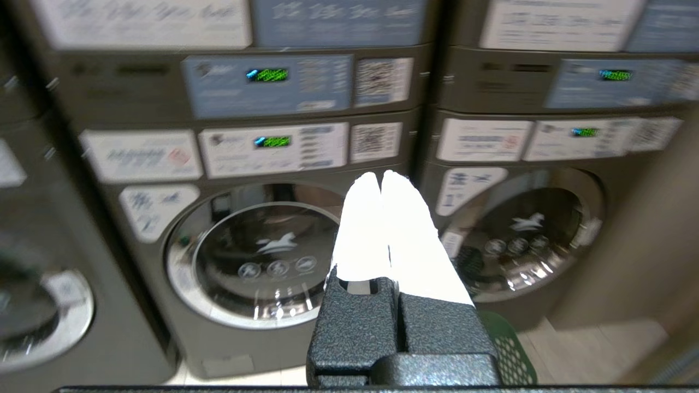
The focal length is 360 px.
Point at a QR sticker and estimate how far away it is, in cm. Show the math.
Location: (374, 137)
Edge pixels: (351, 144), (400, 141)
Span in the image = sqrt((400 - 351)^2 + (144 - 141)^2) = 49 px
Real span ≈ 11.2 cm
Depth = focal length * real span / span in the image = 360 * 11.2 / 49 = 82.3 cm
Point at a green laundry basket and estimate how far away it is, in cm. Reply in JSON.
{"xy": [517, 373], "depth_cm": 115.0}
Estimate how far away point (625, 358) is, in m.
1.488
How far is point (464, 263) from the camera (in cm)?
109.4
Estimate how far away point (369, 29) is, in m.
0.619
